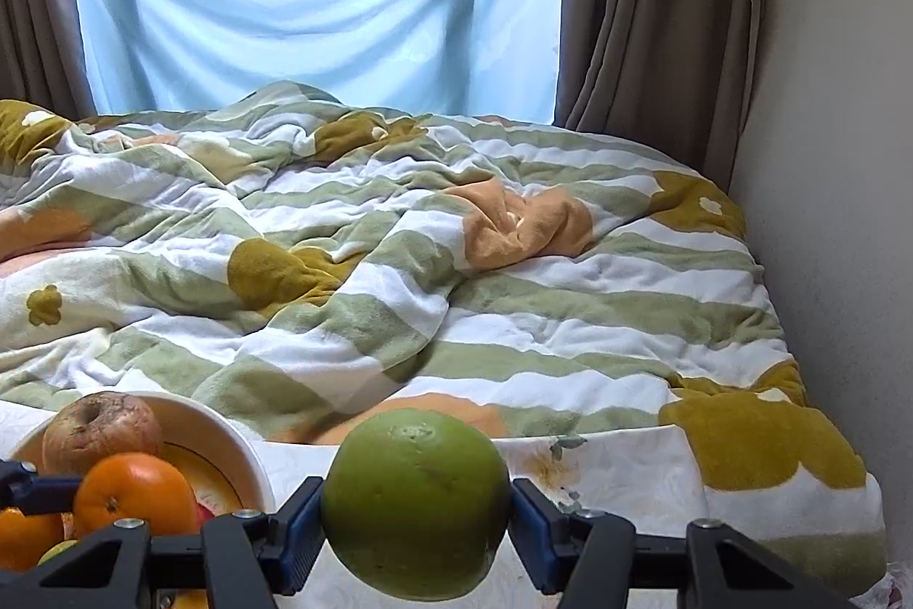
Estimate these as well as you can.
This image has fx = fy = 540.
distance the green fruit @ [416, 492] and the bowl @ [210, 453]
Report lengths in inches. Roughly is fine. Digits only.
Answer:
8
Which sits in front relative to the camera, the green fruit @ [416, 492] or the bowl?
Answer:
green fruit
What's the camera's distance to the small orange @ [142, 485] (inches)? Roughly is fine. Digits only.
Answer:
7
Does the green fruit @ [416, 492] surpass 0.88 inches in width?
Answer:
Yep.
